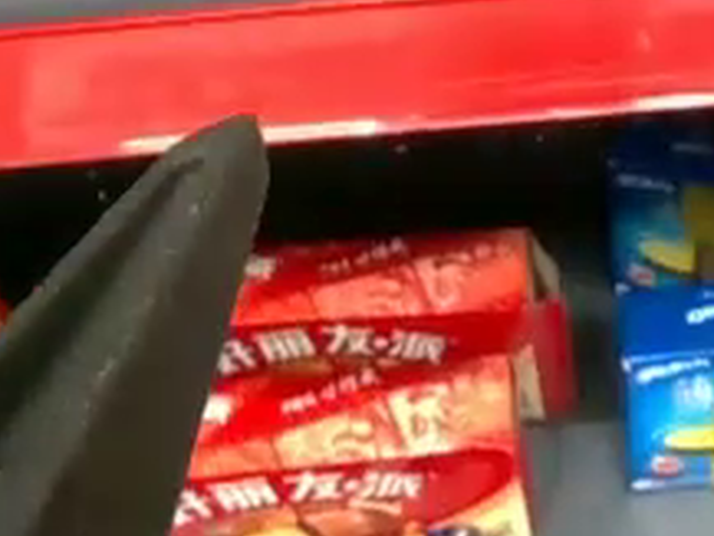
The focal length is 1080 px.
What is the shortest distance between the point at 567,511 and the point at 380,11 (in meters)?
0.37

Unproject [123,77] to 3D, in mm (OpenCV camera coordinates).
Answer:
(-57, -49, 291)

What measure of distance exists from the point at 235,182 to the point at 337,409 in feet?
1.34

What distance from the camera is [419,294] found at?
543mm

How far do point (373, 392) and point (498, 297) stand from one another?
0.246 ft

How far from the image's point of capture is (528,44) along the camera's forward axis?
270mm

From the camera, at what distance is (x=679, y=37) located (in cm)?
26.4

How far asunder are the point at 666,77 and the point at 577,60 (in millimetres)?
24

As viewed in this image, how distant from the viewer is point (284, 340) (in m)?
0.55

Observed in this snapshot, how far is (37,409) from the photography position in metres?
0.09

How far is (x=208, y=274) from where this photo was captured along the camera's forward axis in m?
0.11

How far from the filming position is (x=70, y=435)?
0.09 m

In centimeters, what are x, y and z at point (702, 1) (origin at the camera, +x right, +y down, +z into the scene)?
(8.7, -6.8, 26.0)

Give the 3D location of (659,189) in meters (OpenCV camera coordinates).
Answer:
(0.162, -0.042, 0.563)

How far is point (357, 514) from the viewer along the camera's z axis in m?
0.54

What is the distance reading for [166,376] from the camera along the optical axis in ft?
0.33

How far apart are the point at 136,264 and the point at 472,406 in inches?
16.30

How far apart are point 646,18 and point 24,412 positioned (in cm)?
21.2
